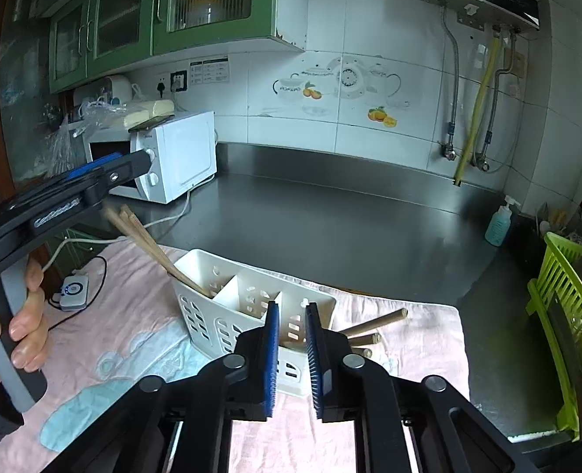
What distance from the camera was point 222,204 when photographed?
0.786 meters

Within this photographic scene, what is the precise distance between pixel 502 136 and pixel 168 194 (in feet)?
3.666

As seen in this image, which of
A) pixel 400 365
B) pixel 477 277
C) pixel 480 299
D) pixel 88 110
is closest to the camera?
pixel 400 365

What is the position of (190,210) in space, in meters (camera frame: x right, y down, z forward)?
(-0.294, -0.077, 0.750)

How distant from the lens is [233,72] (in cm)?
83.8

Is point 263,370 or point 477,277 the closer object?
point 263,370

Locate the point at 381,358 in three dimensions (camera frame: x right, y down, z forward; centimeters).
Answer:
(13.6, 18.3, 36.0)

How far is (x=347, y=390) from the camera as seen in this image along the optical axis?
69mm

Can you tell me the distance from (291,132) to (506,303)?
2.795 feet

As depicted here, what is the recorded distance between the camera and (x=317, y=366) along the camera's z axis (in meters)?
0.079

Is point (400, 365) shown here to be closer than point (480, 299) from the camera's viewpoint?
Yes

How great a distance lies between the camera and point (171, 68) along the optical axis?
0.871 meters

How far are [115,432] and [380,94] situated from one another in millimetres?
940

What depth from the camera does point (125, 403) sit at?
54 millimetres

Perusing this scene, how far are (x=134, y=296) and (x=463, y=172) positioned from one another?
3.339ft

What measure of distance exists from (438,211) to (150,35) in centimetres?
107.9

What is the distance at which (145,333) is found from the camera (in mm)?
373

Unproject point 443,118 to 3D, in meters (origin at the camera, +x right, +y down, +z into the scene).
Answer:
(0.504, -0.393, 0.725)

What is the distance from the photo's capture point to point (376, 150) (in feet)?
2.815

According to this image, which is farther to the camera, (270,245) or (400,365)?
(270,245)

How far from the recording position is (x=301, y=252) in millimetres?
604

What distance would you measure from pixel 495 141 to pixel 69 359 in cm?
124.5

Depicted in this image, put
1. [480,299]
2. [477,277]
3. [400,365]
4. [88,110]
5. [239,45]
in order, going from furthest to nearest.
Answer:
[88,110] > [239,45] > [477,277] > [480,299] > [400,365]
